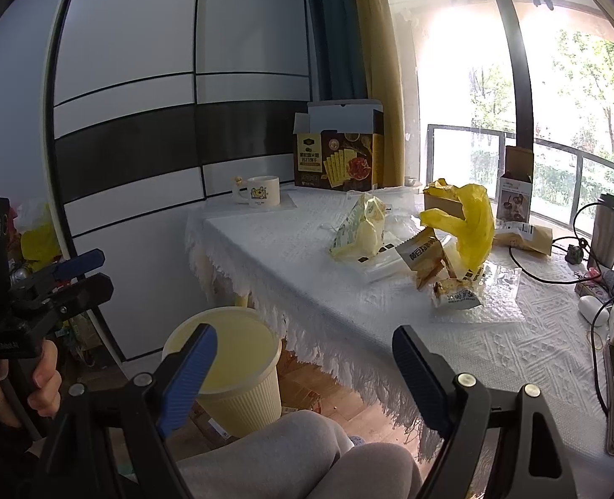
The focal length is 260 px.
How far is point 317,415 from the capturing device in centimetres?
33.9

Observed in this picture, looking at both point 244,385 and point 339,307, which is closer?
point 339,307

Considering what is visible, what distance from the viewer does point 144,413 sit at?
0.053m

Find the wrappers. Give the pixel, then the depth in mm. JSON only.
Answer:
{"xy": [426, 255], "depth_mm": 312}

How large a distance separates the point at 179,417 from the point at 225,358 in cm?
49.9

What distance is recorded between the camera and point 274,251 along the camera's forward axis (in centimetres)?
46.5

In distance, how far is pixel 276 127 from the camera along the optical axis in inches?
40.16

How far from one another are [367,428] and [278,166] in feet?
3.711

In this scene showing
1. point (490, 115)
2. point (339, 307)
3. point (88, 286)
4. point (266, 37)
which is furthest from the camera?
point (490, 115)

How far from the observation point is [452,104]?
6.338ft

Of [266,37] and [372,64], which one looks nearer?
[372,64]

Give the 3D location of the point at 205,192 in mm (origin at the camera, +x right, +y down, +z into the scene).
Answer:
(-390, -222, 922)

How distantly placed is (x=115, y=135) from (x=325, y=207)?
76.6cm

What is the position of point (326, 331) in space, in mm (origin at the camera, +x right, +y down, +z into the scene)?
(25, 101, 306)

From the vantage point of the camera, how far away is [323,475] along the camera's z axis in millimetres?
257

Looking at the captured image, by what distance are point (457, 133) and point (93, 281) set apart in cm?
270.6

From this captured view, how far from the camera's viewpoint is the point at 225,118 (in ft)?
2.870

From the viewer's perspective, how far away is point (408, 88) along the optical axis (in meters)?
2.042
